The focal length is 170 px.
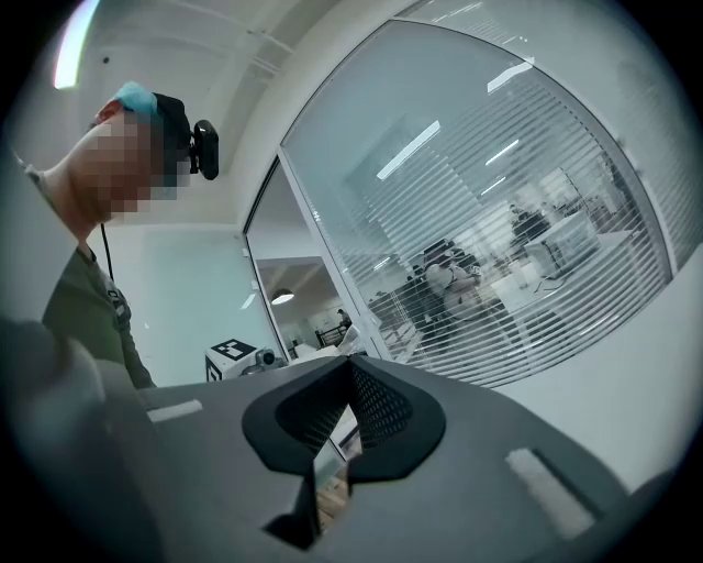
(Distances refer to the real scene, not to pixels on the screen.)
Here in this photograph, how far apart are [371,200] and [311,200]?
34.5 cm

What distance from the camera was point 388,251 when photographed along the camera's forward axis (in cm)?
56.4

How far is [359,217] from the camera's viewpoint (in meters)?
0.612

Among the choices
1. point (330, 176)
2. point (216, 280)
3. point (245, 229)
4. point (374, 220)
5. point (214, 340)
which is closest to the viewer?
point (374, 220)

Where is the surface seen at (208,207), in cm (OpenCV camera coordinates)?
(-149.2, -69.6, 129.2)

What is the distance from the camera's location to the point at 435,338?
1.618ft

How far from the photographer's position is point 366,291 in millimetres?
640

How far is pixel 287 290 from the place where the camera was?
3.388 m

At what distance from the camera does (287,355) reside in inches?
47.33

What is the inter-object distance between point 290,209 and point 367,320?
1.368 m

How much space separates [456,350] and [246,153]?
2118mm

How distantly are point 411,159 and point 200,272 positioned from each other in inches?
60.64

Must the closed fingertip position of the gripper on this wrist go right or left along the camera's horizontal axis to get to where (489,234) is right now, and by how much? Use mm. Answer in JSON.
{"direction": "right", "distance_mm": 373}

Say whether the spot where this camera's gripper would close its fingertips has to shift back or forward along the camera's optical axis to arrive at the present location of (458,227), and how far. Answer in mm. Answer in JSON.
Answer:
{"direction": "forward", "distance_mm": 311}

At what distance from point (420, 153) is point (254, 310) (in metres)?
1.438

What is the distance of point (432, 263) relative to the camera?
480mm

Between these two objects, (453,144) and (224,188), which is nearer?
(453,144)

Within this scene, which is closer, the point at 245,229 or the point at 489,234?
the point at 489,234

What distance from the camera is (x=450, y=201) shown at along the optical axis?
0.418m

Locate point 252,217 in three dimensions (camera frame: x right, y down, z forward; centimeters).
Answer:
(-90.4, -51.5, 128.7)

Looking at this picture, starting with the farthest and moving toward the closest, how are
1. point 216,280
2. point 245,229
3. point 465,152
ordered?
point 245,229
point 216,280
point 465,152

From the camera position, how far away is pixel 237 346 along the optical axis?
0.689 ft

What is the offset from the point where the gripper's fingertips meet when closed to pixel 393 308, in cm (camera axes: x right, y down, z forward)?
(15.0, 6.6, 47.1)

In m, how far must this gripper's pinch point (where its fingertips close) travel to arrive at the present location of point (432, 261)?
0.457

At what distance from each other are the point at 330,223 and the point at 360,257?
21.9 centimetres

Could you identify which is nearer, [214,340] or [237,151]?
[214,340]

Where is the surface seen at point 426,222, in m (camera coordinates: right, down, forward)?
(0.224, -0.162, 0.472)
